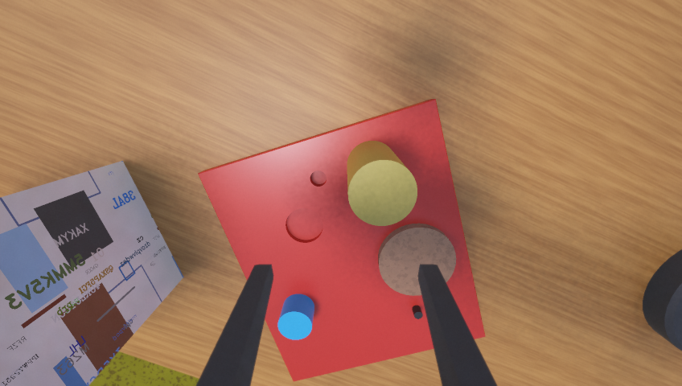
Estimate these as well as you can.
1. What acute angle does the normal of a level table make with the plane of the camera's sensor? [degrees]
72
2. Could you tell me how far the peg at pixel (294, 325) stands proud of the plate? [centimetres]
1.9
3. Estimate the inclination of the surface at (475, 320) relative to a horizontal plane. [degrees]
0
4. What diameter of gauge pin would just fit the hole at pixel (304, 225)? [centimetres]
2.5
